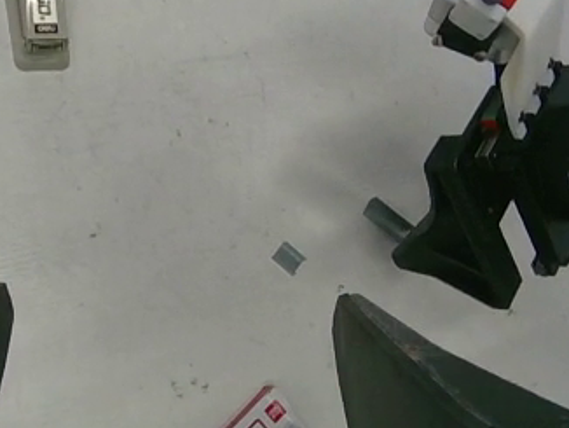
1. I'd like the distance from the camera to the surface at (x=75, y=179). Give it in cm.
38.6 cm.
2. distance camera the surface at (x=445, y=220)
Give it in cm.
35.9 cm.
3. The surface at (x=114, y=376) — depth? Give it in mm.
368 mm.
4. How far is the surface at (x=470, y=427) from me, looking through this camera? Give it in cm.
7.9 cm.
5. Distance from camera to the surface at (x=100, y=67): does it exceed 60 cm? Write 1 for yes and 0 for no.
0
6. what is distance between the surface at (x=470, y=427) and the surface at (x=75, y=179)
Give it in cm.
34.1 cm.
